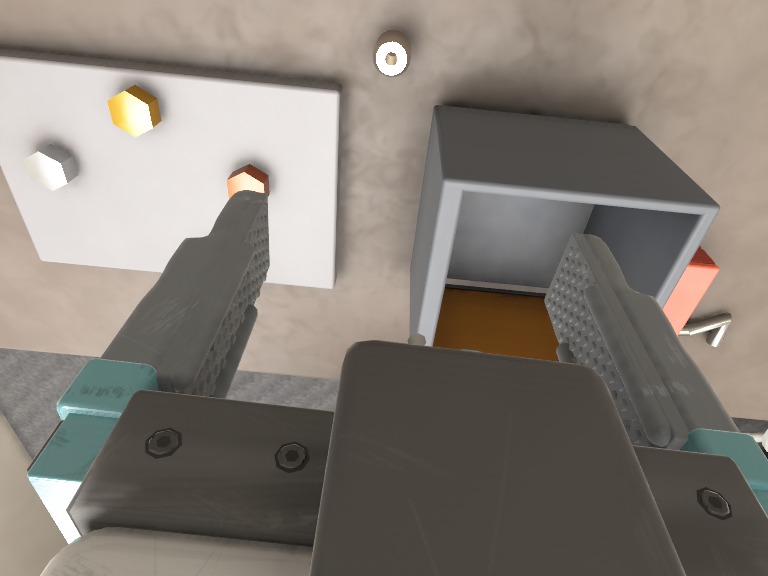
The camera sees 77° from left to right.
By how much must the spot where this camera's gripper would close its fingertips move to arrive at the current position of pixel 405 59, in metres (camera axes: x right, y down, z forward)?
(0.007, -0.164, 0.214)

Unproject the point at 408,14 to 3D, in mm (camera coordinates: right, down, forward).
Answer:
(19, -217, 383)

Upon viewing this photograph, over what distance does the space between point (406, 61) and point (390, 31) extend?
33mm

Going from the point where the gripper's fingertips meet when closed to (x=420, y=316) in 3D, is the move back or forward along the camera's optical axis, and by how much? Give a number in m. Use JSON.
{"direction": "forward", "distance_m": 0.208}

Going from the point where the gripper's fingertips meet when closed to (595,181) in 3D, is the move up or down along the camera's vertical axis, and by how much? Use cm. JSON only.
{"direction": "up", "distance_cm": 5.6}

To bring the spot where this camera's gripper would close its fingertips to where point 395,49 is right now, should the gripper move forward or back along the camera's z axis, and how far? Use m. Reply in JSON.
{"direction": "forward", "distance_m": 0.210}

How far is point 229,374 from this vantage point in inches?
4.71

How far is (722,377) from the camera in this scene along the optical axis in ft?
2.009

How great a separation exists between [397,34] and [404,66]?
0.085 feet

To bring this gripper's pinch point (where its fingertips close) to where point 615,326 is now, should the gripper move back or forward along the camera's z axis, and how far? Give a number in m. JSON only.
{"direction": "back", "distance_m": 0.041}

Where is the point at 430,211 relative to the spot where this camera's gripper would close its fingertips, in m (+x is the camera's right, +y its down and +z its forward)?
(0.024, -0.044, 0.199)

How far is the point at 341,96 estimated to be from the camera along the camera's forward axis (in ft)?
1.346

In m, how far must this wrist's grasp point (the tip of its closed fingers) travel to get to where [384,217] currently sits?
0.343

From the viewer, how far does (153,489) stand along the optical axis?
0.061 meters

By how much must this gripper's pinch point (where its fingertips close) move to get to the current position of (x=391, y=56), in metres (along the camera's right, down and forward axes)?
(-0.004, -0.180, 0.242)

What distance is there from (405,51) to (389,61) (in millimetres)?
20

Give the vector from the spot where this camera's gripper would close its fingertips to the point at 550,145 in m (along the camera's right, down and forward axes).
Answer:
(0.113, -0.093, 0.199)

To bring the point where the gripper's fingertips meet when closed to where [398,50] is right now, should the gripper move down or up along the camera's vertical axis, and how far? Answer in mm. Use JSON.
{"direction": "up", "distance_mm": 169}

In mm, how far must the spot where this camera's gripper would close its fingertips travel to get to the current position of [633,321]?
68

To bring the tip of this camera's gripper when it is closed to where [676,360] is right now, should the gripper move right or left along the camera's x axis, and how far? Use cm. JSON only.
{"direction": "right", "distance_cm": 5.5}
